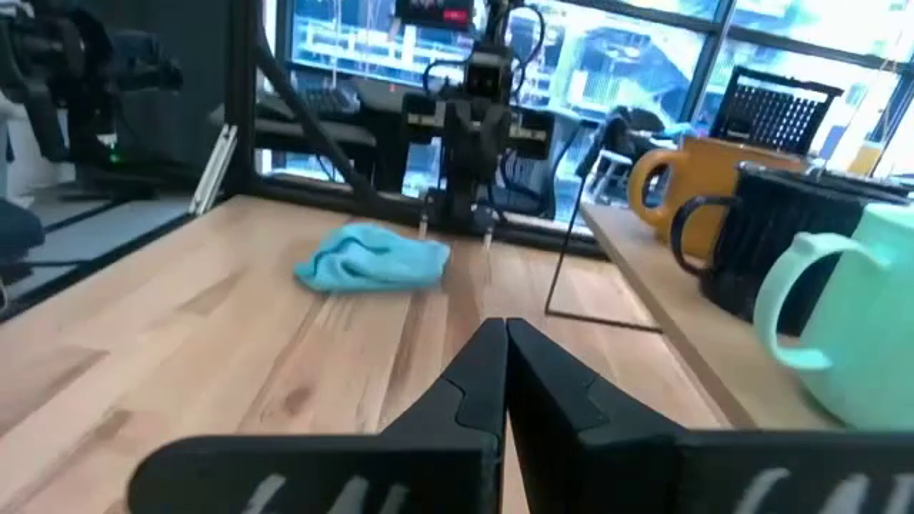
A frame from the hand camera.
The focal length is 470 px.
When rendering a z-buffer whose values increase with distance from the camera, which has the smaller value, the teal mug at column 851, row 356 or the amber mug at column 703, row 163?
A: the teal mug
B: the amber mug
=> A
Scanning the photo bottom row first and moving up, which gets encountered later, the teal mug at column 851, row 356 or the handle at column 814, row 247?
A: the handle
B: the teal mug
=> A
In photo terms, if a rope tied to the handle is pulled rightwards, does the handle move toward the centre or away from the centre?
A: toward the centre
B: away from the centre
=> B
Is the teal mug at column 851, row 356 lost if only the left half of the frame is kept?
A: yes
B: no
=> A
